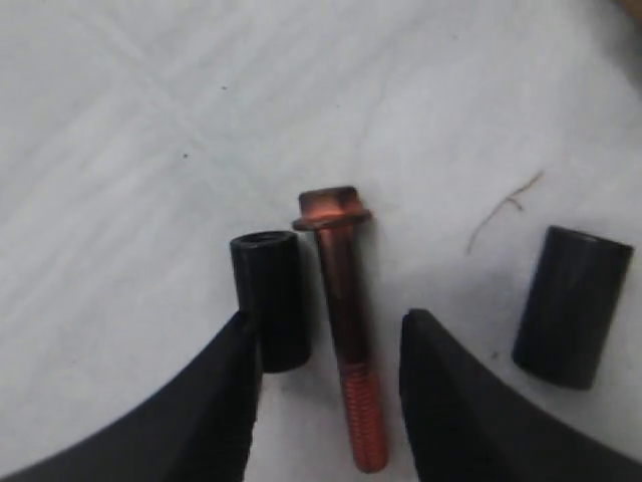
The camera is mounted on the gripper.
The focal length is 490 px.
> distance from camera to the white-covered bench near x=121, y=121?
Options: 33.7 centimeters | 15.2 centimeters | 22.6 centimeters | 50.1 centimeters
15.2 centimeters
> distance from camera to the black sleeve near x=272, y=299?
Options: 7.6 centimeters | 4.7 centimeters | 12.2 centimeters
12.2 centimeters
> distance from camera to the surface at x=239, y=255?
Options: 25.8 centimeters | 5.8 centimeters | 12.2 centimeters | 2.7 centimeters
12.2 centimeters
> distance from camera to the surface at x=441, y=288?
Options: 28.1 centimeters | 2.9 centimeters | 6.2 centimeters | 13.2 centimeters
13.2 centimeters
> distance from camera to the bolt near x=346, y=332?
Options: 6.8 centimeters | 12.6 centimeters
12.6 centimeters
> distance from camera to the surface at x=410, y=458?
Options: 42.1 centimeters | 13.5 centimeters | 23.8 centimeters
13.5 centimeters
